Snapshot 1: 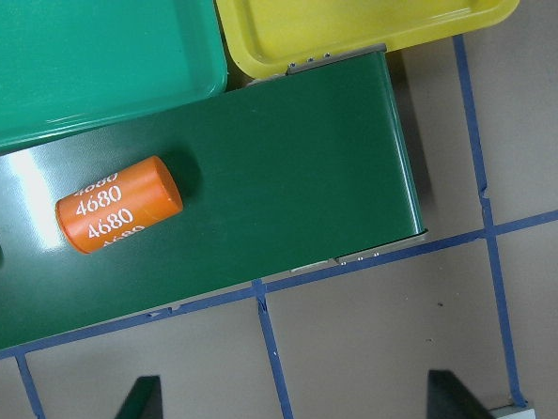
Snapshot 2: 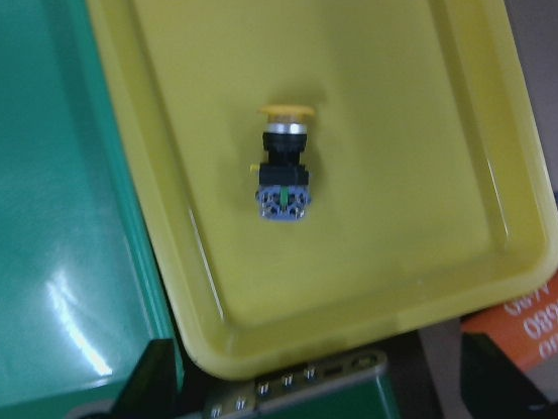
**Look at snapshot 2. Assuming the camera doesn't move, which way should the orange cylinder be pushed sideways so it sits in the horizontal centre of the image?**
left

